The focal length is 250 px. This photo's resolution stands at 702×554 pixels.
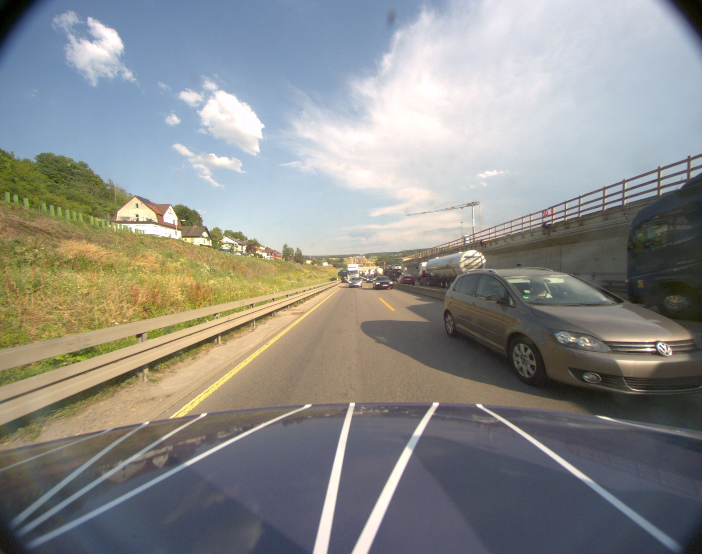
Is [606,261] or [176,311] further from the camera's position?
[606,261]

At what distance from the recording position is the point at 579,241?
1747 centimetres

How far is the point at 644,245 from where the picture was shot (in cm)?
743

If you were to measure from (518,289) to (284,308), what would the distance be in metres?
7.93

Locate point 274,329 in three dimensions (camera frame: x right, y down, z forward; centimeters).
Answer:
(-239, 166, 774)

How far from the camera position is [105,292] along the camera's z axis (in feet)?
22.4

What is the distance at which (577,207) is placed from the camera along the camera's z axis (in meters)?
16.8

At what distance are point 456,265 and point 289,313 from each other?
51.7 ft

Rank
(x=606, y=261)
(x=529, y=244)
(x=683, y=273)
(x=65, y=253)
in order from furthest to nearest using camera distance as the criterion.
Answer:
1. (x=529, y=244)
2. (x=606, y=261)
3. (x=65, y=253)
4. (x=683, y=273)

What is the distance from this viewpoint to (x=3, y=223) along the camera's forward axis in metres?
10.1

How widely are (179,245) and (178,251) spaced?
2.02 meters

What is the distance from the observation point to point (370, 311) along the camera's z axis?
439 inches

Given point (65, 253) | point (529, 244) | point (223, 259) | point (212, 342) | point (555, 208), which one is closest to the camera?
point (212, 342)

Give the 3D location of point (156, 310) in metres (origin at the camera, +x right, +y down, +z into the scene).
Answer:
(-5.91, 1.02, 7.54)

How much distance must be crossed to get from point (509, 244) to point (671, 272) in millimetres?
19241

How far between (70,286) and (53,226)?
1121 cm

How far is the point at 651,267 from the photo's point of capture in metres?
7.21

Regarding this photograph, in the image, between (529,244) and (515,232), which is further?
(515,232)

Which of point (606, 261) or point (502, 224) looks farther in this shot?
point (502, 224)

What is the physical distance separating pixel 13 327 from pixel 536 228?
2762cm

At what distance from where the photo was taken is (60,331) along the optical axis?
444cm

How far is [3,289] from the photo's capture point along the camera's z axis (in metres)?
5.19

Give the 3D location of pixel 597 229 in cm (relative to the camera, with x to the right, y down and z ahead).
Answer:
(1555, -299, 1547)
